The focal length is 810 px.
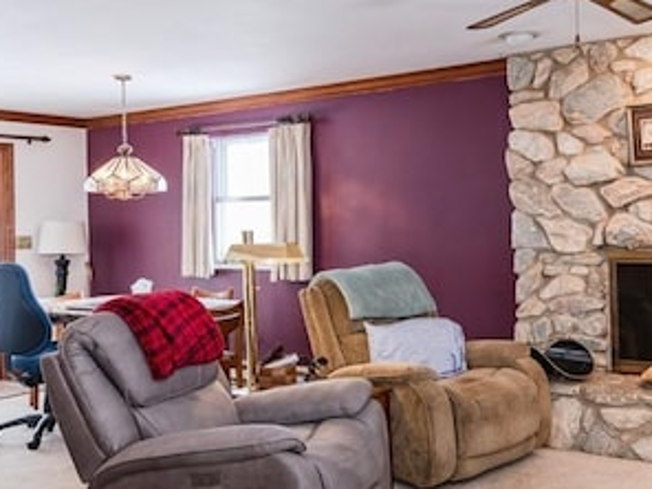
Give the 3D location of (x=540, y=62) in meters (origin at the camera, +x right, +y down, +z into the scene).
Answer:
(1.32, -1.12, 4.88)

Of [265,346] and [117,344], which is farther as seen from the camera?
[265,346]

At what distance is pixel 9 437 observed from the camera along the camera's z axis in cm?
536

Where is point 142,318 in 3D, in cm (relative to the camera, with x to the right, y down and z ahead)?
(-70, 28, 323)

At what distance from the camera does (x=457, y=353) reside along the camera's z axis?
4.46 meters

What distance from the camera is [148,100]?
6.69m

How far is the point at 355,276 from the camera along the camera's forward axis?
15.0ft

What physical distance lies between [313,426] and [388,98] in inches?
121

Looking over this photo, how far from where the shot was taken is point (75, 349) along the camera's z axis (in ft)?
9.75

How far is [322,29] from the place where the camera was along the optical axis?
4.37 metres

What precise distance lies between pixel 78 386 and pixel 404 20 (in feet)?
7.92

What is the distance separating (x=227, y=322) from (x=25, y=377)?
128cm

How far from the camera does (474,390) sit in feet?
13.1

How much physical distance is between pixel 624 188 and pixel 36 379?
3.77 metres

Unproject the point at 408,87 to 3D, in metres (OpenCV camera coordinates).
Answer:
(0.59, -1.11, 5.66)

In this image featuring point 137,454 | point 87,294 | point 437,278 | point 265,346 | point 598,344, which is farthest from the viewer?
point 87,294

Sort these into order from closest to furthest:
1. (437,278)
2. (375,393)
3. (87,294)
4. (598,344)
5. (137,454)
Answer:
(137,454), (375,393), (598,344), (437,278), (87,294)

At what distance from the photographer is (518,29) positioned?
4.33 meters

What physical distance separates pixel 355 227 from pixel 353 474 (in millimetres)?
3187

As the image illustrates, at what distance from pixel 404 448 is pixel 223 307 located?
2.14m

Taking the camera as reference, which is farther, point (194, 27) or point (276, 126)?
point (276, 126)

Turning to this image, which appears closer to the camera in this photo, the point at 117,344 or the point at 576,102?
the point at 117,344

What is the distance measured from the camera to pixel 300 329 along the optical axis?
6.36 m
